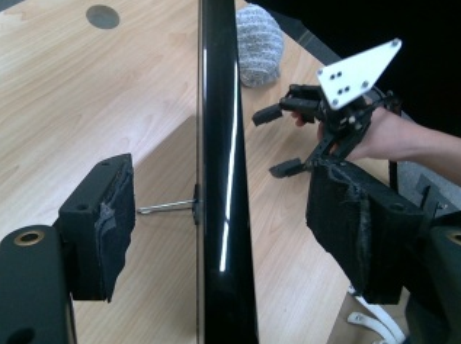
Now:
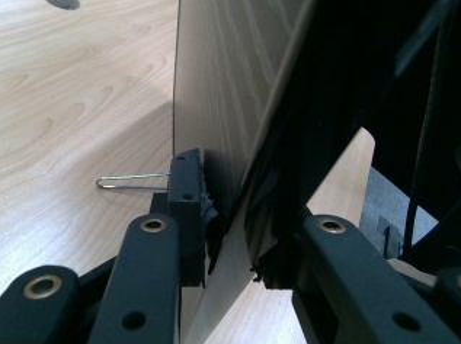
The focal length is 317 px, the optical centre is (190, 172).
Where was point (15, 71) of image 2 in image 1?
[71, 112]
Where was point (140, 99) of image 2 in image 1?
[176, 125]
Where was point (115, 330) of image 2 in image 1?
on the gripper
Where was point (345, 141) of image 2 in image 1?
on the gripper
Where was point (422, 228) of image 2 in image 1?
out of view
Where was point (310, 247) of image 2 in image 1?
on the gripper
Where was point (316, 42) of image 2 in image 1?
on the gripper
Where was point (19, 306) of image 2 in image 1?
on the gripper
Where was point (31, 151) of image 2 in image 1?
hidden
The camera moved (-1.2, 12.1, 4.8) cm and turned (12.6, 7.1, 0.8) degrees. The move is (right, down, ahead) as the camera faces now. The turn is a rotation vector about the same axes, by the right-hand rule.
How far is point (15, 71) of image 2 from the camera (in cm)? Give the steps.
Match in image 1: (71, 112)
Lens distortion: small
Without the rotation = (71, 112) rotated by (-12.6, -7.1, -0.8) degrees = (26, 183)
Disparity in y = 183 - 71 = 112 px
Pixels from centre = 183 - 172 = 11 px
Depth = (focal length * move down - pixels from centre * move ahead) / disparity = (317 * 12.1 - 11 * 4.8) / 112 = (3835.7 - 52.8) / 112 = 3782.9 / 112 = 33.8 cm
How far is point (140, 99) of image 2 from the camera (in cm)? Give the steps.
Match in image 1: (176, 125)
Lens distortion: small
Without the rotation = (176, 125) rotated by (-12.6, -7.1, -0.8) degrees = (136, 196)
Disparity in y = 196 - 99 = 97 px
Pixels from centre = 196 - 172 = 24 px
Depth = (focal length * move down - pixels from centre * move ahead) / disparity = (317 * 12.1 - 24 * 4.8) / 97 = (3835.7 - 115.2) / 97 = 3720.5 / 97 = 38.4 cm
